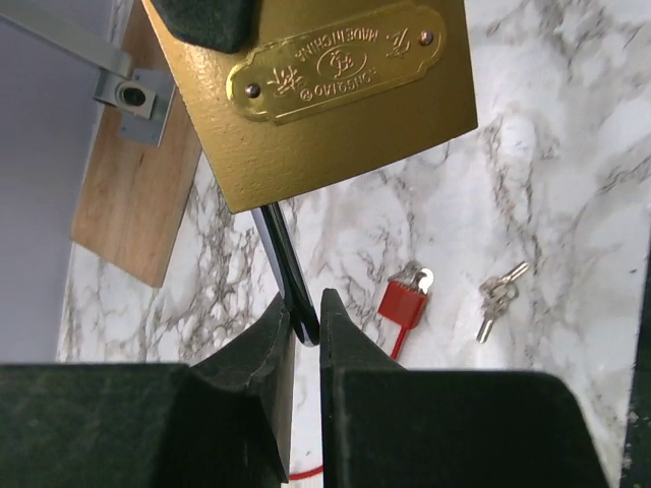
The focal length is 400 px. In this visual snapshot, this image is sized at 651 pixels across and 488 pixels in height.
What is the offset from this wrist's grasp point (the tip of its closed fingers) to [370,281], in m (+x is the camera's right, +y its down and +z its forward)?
(0.045, 0.011, 0.219)

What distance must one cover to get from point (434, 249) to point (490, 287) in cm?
5.5

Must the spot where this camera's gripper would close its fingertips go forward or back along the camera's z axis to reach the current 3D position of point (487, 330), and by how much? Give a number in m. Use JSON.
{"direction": "forward", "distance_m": 0.164}

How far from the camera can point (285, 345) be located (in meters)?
0.093

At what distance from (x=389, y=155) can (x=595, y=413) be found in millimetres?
286

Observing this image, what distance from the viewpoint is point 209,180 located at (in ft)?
1.591

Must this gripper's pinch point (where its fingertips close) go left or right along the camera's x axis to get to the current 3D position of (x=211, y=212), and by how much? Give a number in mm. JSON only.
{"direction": "left", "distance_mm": 135}

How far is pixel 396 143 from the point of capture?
91mm

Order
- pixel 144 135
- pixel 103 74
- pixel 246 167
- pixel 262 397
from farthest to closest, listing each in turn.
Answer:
1. pixel 144 135
2. pixel 103 74
3. pixel 246 167
4. pixel 262 397

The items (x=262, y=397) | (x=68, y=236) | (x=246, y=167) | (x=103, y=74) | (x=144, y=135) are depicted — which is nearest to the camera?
(x=262, y=397)

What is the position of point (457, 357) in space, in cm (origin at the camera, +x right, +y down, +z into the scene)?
(10.5, 8.8, 32.4)

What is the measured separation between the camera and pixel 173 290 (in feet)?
1.634

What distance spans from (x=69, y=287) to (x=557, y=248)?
0.663 m

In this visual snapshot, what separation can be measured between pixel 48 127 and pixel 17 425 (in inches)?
27.84

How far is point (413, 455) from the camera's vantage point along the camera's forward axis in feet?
0.095

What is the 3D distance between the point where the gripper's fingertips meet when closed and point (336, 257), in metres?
0.239

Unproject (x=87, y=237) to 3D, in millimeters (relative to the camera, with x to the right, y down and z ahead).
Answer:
(-355, -17, 584)

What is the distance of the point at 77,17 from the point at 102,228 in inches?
13.38

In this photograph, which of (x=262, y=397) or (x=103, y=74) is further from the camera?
(x=103, y=74)

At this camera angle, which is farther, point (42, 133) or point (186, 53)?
point (42, 133)

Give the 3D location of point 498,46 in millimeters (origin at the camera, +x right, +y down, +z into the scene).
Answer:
(143, -170, 331)

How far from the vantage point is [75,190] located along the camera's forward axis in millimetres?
627

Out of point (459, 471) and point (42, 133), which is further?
point (42, 133)

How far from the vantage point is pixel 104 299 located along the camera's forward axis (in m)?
0.568

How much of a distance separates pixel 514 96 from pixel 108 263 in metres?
0.552

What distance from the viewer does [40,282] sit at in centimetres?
60.0

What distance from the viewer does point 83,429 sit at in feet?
0.098
